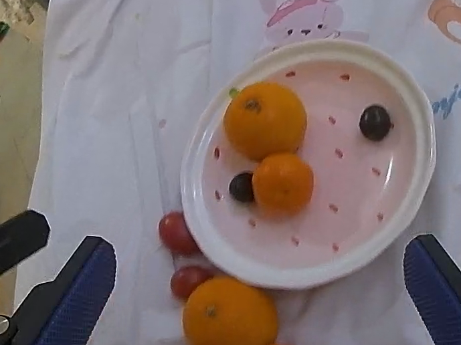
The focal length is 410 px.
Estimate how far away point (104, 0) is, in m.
0.52
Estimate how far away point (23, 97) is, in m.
1.64
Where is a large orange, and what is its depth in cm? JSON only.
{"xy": [229, 320], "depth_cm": 23.9}
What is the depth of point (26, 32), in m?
0.87
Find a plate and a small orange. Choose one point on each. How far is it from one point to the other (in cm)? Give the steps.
Plate: pixel (370, 187), depth ≈ 28.4 cm
Small orange: pixel (266, 115), depth ≈ 29.5 cm
Offset in the image plane ≈ 9.0 cm
Depth offset = 29.5 − 28.4 = 1.1 cm
Straight-line distance = √(offset in the image plane² + depth offset²) = √(9.0² + 1.1²) = 9.1 cm
